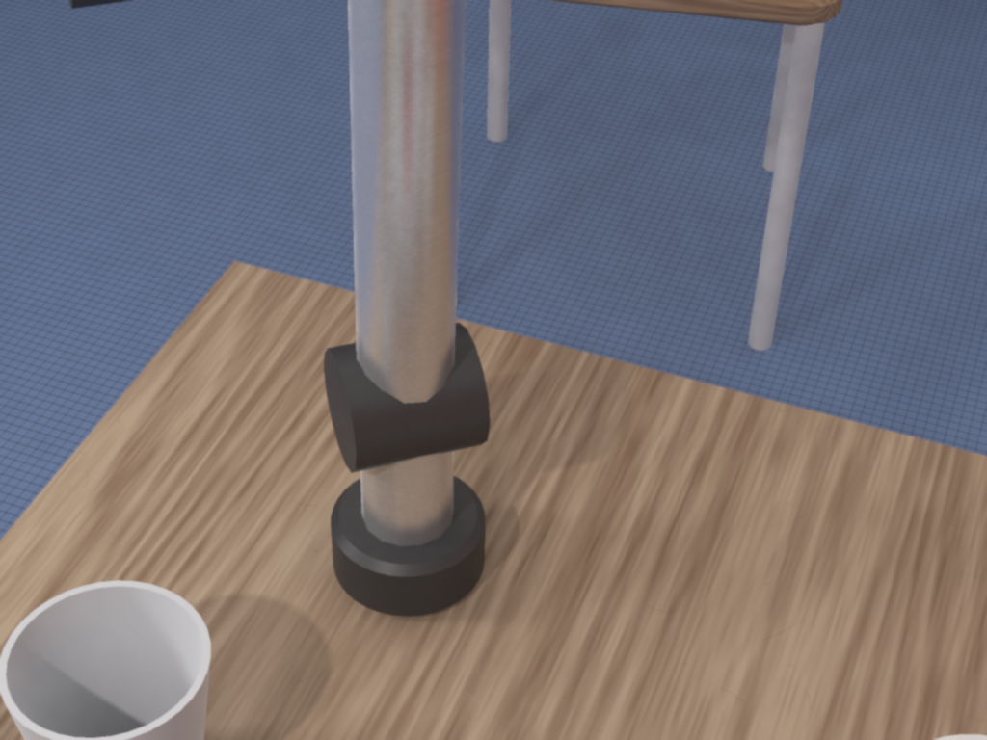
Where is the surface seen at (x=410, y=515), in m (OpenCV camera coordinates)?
(-0.038, 0.065, 0.762)

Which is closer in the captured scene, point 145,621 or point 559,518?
point 145,621

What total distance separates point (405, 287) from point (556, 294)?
4.620ft

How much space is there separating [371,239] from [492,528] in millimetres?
221

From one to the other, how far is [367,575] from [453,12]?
287mm

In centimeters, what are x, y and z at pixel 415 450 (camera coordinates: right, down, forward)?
(-3.3, 3.5, 72.9)

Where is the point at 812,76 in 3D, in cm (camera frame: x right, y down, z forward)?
(33.1, -30.5, 175.9)

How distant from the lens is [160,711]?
0.72 m

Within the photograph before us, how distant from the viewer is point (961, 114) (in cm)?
240.3

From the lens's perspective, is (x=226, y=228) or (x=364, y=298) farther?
(x=226, y=228)

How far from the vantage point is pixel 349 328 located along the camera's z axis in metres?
0.95

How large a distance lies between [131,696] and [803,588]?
316 millimetres

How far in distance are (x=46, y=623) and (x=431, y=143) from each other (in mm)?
249

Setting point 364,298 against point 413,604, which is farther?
point 413,604

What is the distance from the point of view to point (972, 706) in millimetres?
755

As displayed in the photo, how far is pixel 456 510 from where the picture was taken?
0.79m

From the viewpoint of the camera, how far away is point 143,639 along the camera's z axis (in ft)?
2.30

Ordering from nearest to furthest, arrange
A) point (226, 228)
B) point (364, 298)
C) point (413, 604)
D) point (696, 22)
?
1. point (364, 298)
2. point (413, 604)
3. point (226, 228)
4. point (696, 22)

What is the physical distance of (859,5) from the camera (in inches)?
103.85

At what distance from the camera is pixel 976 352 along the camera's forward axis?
2.00 meters

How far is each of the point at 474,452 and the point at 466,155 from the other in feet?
4.81

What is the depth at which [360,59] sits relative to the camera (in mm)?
604

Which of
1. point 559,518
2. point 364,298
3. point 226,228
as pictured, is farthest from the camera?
point 226,228
